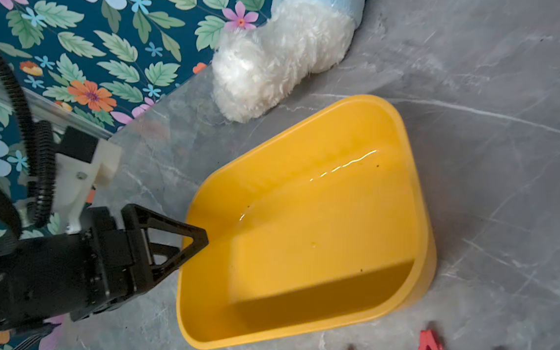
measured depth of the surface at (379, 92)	34 centimeters.
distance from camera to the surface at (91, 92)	71 centimeters.
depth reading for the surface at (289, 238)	33 centimeters.
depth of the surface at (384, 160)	30 centimeters.
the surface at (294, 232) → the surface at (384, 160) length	11 centimeters.
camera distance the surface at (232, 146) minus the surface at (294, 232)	13 centimeters.
